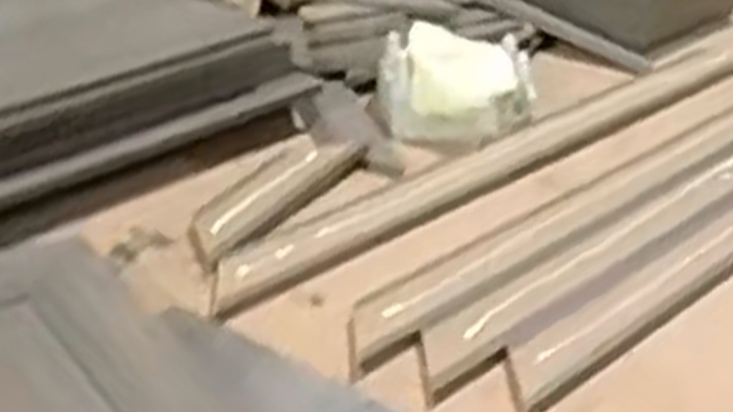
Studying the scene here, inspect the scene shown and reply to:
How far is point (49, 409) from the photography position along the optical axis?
0.621 metres

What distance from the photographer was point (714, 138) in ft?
3.223

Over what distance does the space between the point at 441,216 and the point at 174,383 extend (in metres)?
0.278

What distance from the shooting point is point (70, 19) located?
0.894m

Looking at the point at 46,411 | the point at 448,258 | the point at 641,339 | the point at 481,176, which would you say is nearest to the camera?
the point at 46,411

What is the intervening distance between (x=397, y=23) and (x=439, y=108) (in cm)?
14.9

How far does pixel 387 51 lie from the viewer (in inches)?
39.63

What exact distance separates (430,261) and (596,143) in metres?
0.241

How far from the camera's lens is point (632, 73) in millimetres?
1096

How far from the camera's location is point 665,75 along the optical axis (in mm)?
1109

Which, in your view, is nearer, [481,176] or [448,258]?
[448,258]

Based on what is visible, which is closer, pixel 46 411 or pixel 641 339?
pixel 46 411

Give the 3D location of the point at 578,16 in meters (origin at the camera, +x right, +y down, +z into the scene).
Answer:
(0.199, -0.179, 1.206)

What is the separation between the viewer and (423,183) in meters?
0.898

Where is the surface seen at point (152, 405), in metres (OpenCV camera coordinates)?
(-0.099, 0.094, 0.617)

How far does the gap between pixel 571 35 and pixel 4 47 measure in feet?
1.703

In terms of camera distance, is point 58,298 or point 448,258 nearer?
point 58,298

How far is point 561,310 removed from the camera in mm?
727

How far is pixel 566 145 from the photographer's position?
96.5 centimetres

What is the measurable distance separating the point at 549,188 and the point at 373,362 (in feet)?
0.865

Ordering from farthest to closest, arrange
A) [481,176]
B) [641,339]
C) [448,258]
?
[481,176], [448,258], [641,339]

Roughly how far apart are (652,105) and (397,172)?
10.55 inches

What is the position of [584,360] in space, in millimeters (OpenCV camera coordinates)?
(118, 84, 688)
